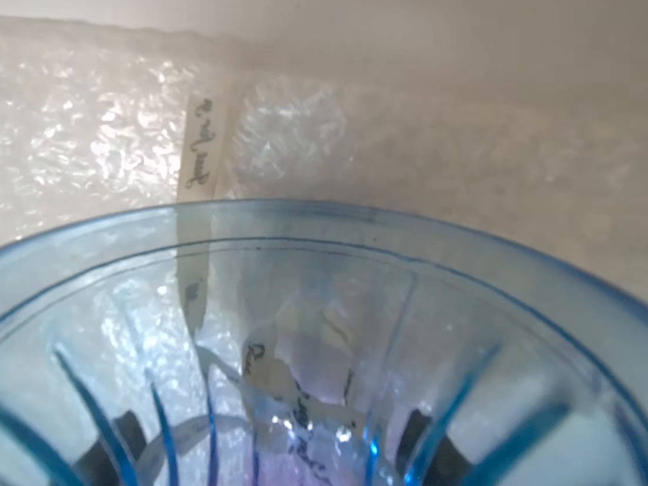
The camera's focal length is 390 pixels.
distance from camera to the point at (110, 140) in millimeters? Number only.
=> 103
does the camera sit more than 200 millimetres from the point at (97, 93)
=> No
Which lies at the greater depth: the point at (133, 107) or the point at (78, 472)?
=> point at (133, 107)
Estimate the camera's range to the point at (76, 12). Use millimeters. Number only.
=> 93
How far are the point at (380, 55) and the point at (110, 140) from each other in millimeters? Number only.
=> 75
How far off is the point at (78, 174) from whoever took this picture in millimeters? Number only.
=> 106
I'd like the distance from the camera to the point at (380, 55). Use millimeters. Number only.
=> 93
